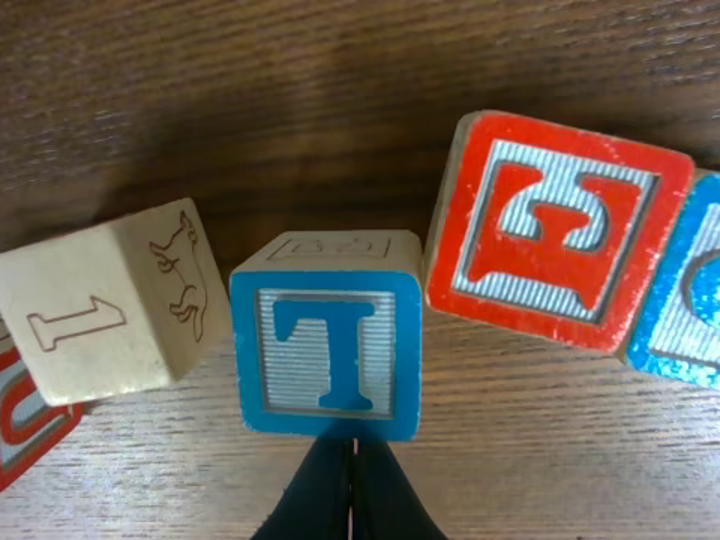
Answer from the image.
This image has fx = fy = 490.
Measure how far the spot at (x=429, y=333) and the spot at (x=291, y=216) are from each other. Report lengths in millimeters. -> ~40 millimetres
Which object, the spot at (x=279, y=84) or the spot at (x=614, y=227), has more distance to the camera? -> the spot at (x=279, y=84)
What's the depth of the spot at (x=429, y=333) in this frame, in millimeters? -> ~109 millimetres
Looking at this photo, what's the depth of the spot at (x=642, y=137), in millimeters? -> ~93 millimetres
